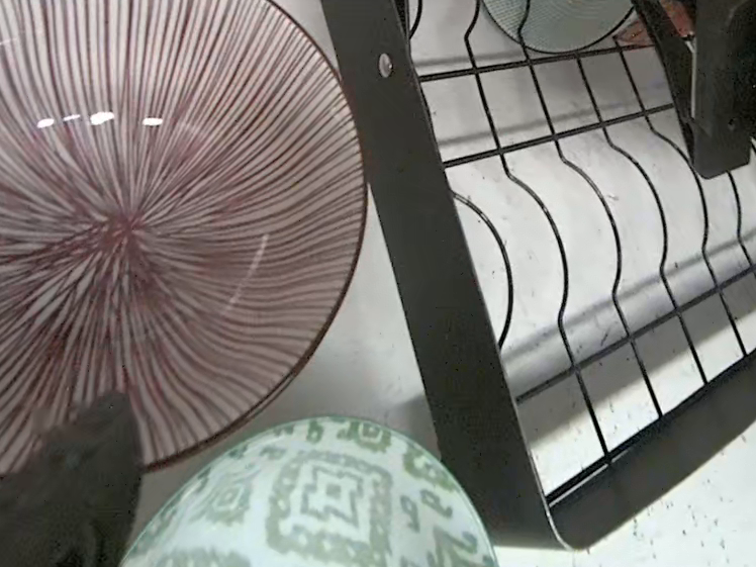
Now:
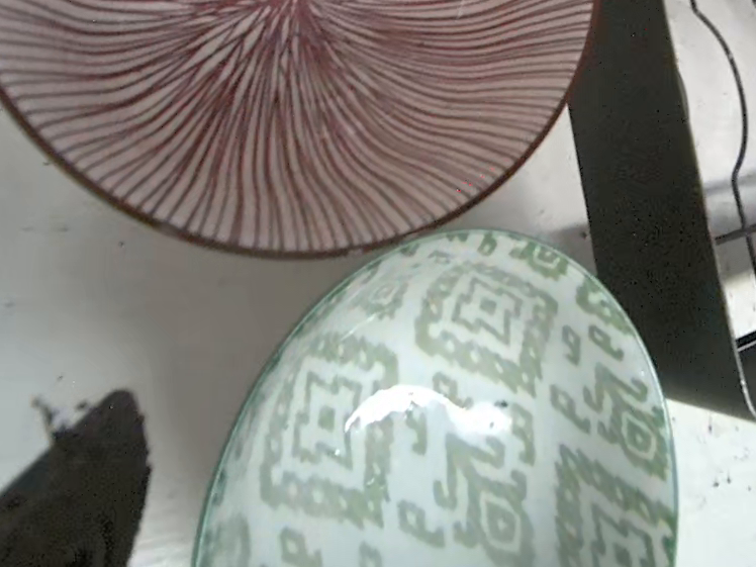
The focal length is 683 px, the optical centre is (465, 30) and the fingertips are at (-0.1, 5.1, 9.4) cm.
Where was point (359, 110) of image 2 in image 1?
[183, 331]
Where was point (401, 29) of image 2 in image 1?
[221, 251]
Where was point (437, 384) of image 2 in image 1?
out of view
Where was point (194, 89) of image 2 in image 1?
[28, 341]
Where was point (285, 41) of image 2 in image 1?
[116, 281]
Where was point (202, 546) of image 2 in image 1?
out of view
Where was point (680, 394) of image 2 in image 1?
[501, 539]
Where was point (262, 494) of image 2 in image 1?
out of view
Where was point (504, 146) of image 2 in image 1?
[294, 346]
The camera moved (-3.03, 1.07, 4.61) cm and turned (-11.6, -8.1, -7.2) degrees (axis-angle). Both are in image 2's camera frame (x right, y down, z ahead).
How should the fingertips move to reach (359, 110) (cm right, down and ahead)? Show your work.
Same point in image 1: (183, 331)
Lens distortion: small
With the camera's turn undone = (183, 331) rotated by (11.6, 8.1, 7.2) degrees = (280, 140)
Disparity in x = 280 - 359 = -79 px
Pixels from centre = 280 - 465 = -185 px
Depth = (focal length * move right - pixels from centre * move ahead) / disparity = (683 * (-3.03) - (-185) * 4.61) / (-79) = (-2069.49 - (-852.85)) / (-79) = -1216.64 / (-79) = 15.4 cm
Right of the camera = (x - centre x) * depth / focal length = (359 - 465) * 15.4 / 683 = -2.4 cm
Down from the camera = (y - centre y) * depth / focal length = (110 - 30) * 15.4 / 683 = 1.8 cm
From the fingertips = (right, down, depth) - fingertips = (-2.4, 1.8, 15.4) - (-0.1, 5.1, 9.4) = (-2.3, -3.3, 6.0) cm
Is that point where the fingertips would close? no
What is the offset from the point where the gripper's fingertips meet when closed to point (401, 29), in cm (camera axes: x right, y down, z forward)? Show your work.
Same point in image 1: (221, 251)
Lens distortion: small
With the camera's turn undone = (221, 251) rotated by (11.6, 8.1, 7.2) degrees = (317, 77)
Disparity in x = 317 - 401 = -84 px
Pixels from centre = 317 - 465 = -148 px
Depth = (focal length * move right - pixels from centre * move ahead) / disparity = (683 * (-3.03) - (-148) * 4.61) / (-84) = (-2069.49 - (-682.28)) / (-84) = -1387.21 / (-84) = 16.5 cm
Right of the camera = (x - centre x) * depth / focal length = (401 - 465) * 16.5 / 683 = -1.5 cm
Down from the camera = (y - centre y) * depth / focal length = (29 - 30) * 16.5 / 683 = 0.0 cm
From the fingertips = (right, down, depth) - fingertips = (-1.5, 0.0, 16.5) - (-0.1, 5.1, 9.4) = (-1.4, -5.1, 7.1) cm
Is that point where the fingertips would close? no
